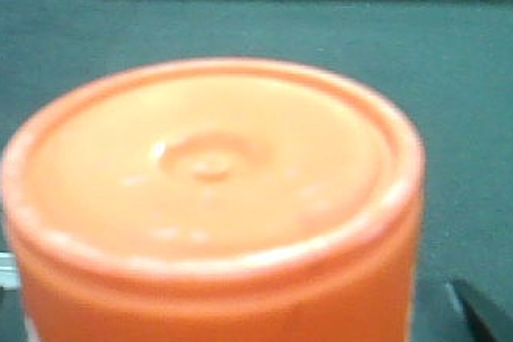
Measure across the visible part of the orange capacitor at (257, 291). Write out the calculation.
Actual size ≈ 3.9 cm
Opposite edges: (21, 291), (413, 291)
Size in pixels = 413 − 21 = 392 px
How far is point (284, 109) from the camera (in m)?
0.090
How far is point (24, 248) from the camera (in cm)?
7.3
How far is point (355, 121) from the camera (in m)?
0.086
